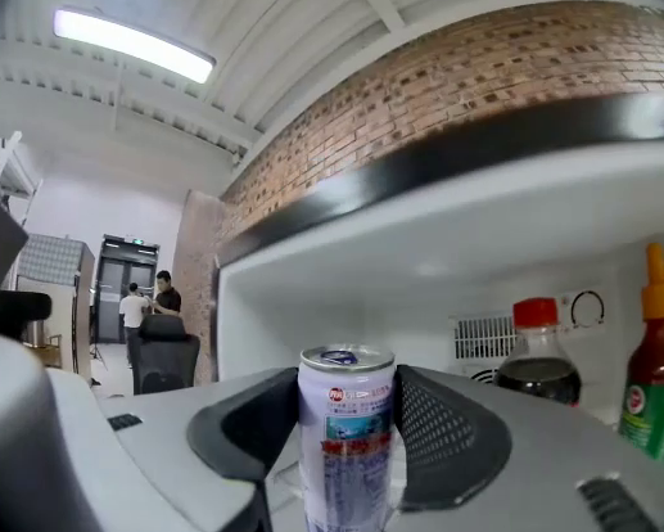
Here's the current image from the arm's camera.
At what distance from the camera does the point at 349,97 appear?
84.5 centimetres
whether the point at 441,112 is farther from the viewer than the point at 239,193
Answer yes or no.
no
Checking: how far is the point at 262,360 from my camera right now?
15.4 centimetres
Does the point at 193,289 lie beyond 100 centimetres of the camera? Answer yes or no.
yes
